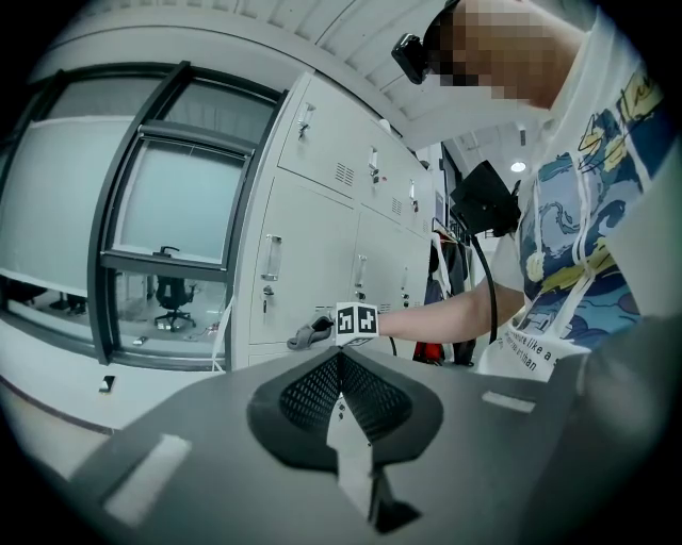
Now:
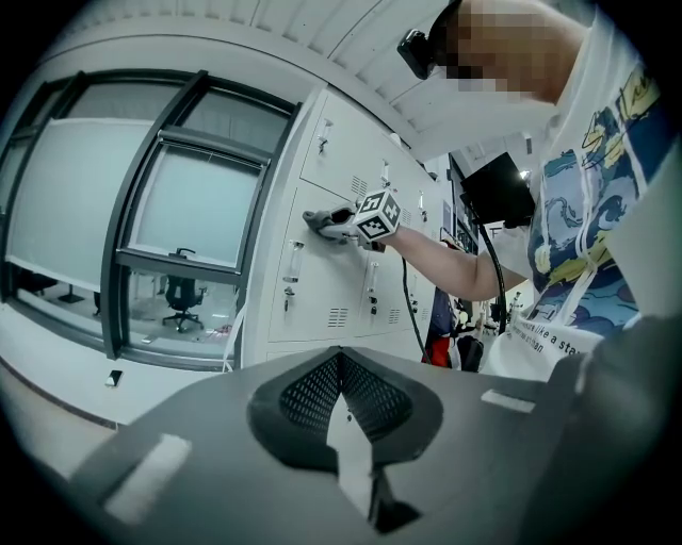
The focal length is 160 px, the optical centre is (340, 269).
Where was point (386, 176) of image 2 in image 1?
[374, 163]
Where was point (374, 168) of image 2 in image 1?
[362, 155]
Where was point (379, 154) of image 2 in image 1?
[367, 141]
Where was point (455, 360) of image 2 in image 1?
[448, 351]
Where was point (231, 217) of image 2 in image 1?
[215, 212]
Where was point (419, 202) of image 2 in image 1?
[410, 192]
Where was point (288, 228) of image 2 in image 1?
[264, 222]
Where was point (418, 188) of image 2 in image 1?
[409, 177]
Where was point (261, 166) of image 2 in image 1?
[245, 157]
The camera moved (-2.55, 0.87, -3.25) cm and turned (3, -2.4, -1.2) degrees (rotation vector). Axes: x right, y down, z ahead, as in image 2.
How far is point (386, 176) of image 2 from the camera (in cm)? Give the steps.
Same point in image 1: (374, 163)
Lens distortion: too large to triangulate
Estimated depth ≈ 60.6 cm
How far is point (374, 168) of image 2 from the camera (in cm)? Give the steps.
Same point in image 1: (362, 155)
Lens distortion: too large to triangulate
Estimated depth ≈ 56.9 cm
